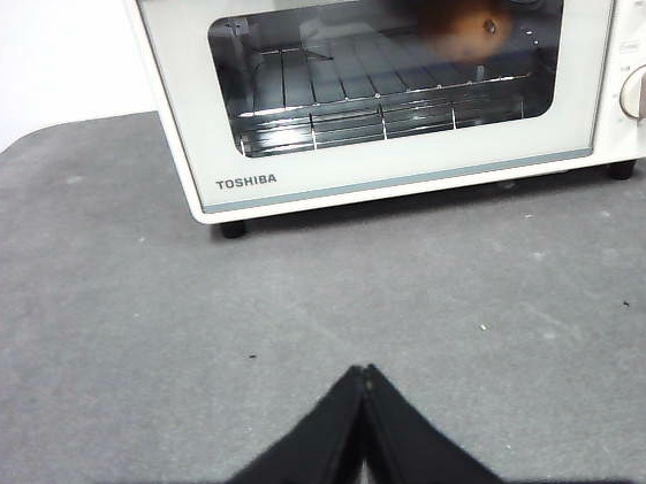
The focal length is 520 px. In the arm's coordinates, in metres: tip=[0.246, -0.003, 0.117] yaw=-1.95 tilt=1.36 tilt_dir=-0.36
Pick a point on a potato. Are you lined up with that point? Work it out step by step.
Potato: at (465, 25)
Where the gripper would land, going straight down: below the image
Offset right in the image: about 0.069 m
Offset up in the image: about 0.280 m
Image right, in the arm's axes = (cos(yaw), sin(yaw)) = (cos(-1.95), sin(-1.95)) = (-0.370, -0.929)
Image up, in the arm's axes = (-sin(yaw), cos(yaw)) = (0.929, -0.370)
Move = offset right * image right + offset up * image up = 0.069 * (-0.370, -0.929) + 0.280 * (0.929, -0.370) = (0.235, -0.168) m
Goal = tip + move = (0.246, -0.003) + (0.235, -0.168) = (0.481, -0.171) m
Distance to move = sqrt(0.235^2 + (-0.168)^2) = 0.289 m
Lined up (within 0.02 m)? 0.289 >= 0.02, so no
